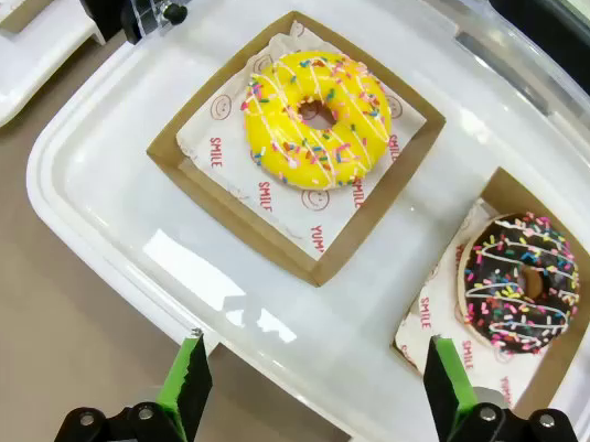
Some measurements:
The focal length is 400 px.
- camera depth of the point at 390,414: 23.2 centimeters
- camera range to the point at 431,4: 28.4 centimeters
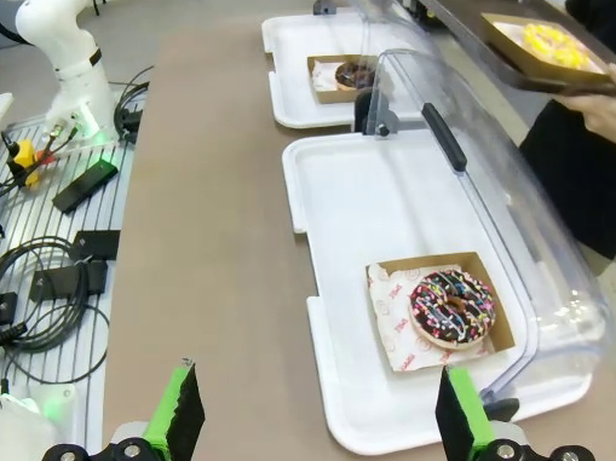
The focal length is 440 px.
- camera depth of the point at 148,220: 59.5 centimeters
- camera range to the point at 263,373: 44.7 centimeters
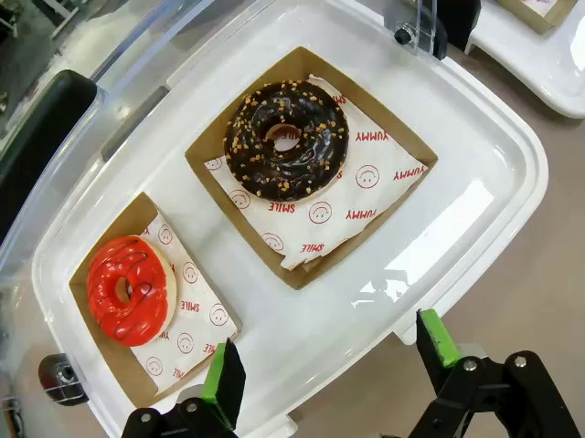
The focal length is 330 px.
- camera depth of the point at 213,213: 26.6 centimeters
- camera range to the point at 131,162: 29.8 centimeters
